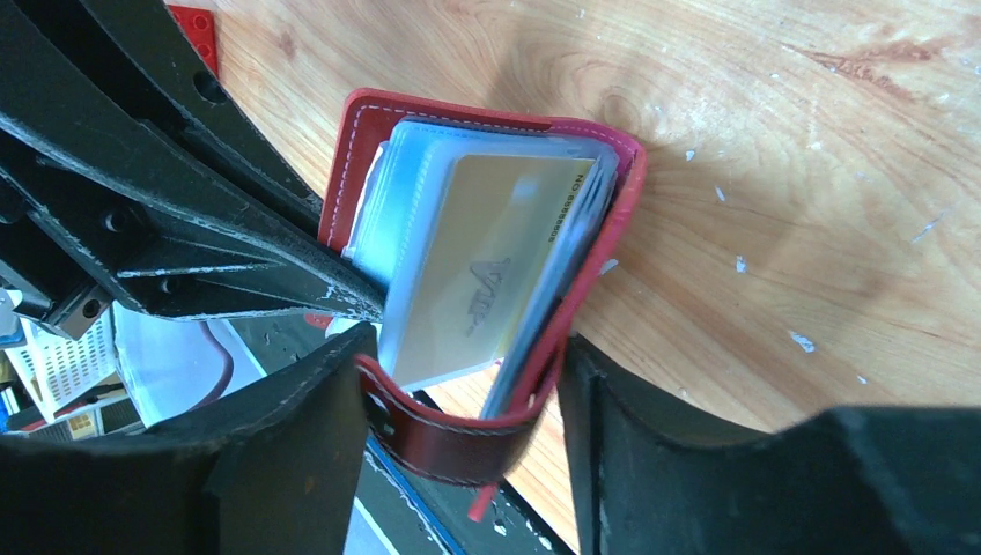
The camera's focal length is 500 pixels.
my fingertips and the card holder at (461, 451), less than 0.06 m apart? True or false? True
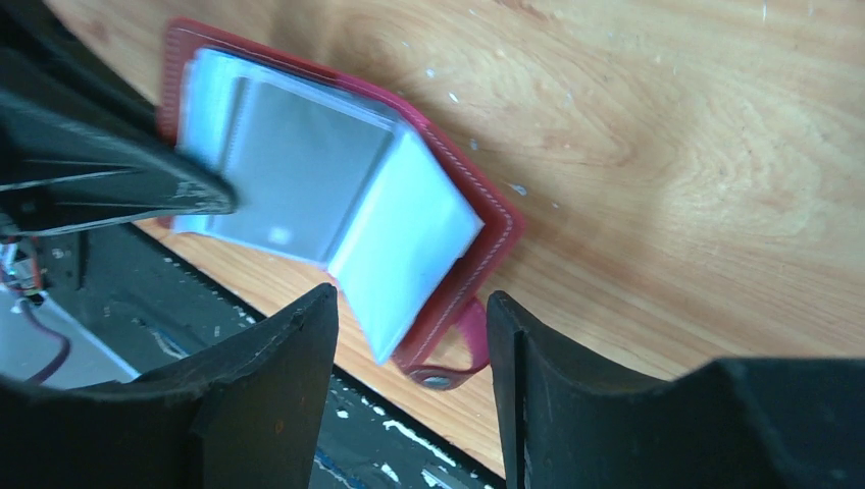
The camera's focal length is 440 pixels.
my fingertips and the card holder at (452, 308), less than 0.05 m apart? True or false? True
